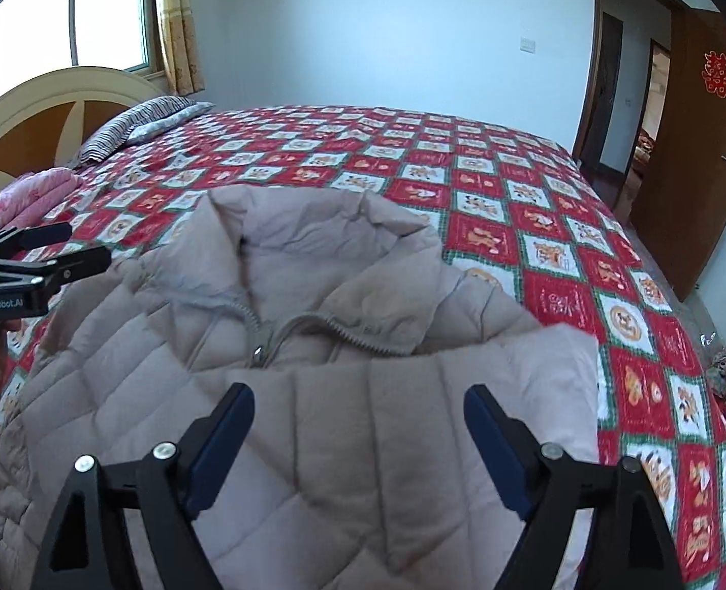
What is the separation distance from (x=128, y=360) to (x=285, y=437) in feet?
0.484

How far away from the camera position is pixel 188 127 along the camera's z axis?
1.007 metres

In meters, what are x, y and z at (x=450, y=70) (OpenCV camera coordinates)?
(0.552, -1.395, 1.511)

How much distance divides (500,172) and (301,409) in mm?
579

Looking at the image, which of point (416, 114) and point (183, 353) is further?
point (416, 114)

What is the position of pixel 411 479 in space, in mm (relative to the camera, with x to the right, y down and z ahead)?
(27, 98, 143)

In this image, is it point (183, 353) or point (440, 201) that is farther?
point (440, 201)

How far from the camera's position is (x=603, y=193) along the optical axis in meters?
2.452

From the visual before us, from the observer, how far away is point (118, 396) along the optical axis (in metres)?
0.164

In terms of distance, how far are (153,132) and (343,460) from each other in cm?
138.5

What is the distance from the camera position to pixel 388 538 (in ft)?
0.403

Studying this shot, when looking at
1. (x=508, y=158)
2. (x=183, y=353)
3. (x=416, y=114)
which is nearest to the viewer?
(x=183, y=353)

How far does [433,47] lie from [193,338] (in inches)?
80.77

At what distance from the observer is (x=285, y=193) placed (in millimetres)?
305

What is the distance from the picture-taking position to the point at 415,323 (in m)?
0.217

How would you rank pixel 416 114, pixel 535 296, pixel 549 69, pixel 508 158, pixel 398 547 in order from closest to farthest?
pixel 398 547, pixel 535 296, pixel 508 158, pixel 416 114, pixel 549 69

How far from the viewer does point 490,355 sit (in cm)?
18.1

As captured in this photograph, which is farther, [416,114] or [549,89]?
[549,89]

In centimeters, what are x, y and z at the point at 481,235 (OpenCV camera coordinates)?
(15.4, -7.8, 37.9)

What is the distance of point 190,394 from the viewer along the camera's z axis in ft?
0.586

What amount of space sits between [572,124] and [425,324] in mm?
2161

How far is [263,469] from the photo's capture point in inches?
5.85

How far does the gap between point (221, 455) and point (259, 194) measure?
0.930 feet
